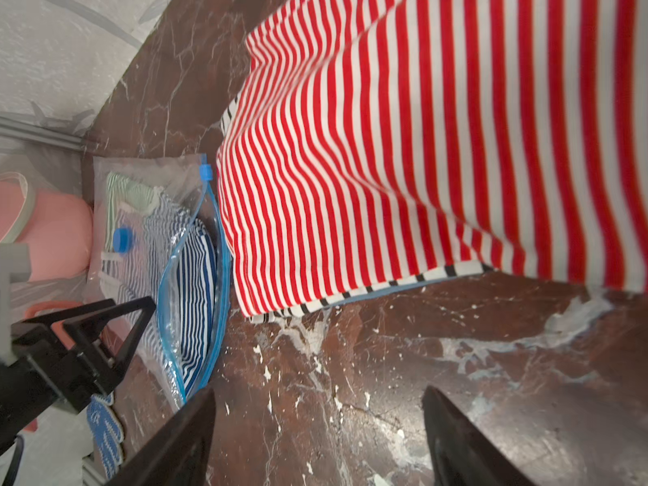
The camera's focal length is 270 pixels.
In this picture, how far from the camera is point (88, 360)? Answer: 21.8 centimetres
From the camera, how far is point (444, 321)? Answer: 17.7 centimetres
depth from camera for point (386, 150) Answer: 14.3 centimetres
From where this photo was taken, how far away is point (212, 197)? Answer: 32.5 centimetres
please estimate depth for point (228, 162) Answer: 21.8 centimetres
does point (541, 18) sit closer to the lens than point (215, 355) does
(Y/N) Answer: Y
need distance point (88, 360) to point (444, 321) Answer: 27.8 centimetres
